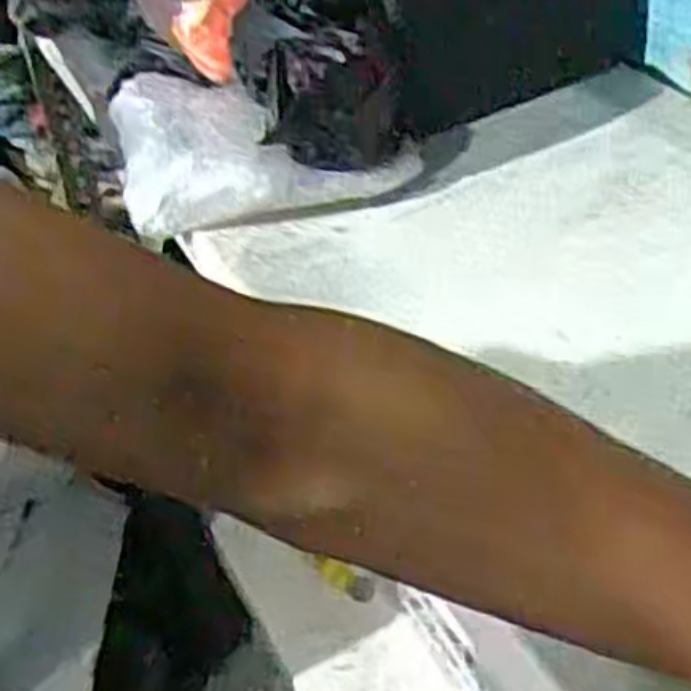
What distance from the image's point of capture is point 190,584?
3.715 ft

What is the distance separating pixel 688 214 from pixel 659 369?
0.544 ft

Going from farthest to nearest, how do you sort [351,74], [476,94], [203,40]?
[476,94] > [203,40] > [351,74]

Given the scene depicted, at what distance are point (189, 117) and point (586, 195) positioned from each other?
294mm

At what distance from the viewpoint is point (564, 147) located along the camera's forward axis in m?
0.81

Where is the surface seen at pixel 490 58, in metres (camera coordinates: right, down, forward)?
(0.123, -0.243, 0.916)

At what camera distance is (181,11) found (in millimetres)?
822

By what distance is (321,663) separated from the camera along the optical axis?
1.03m

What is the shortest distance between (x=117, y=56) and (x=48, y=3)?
0.07m

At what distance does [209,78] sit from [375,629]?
1.788ft

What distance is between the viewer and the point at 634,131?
804 mm

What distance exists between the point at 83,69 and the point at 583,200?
0.43 m

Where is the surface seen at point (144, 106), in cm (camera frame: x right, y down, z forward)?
(-15.4, -18.3, 83.8)

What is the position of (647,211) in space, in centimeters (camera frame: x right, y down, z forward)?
(20.9, -9.3, 75.0)

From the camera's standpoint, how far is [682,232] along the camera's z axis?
737mm

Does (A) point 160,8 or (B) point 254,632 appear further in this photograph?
(B) point 254,632

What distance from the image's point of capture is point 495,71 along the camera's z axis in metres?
0.92

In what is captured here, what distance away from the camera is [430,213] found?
30.34 inches

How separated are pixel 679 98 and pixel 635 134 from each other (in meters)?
0.07

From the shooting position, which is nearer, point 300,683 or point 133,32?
point 133,32

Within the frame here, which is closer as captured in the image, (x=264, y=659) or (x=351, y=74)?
(x=351, y=74)

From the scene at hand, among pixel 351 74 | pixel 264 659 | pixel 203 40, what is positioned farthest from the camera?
pixel 264 659

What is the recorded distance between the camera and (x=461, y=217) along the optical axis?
766mm
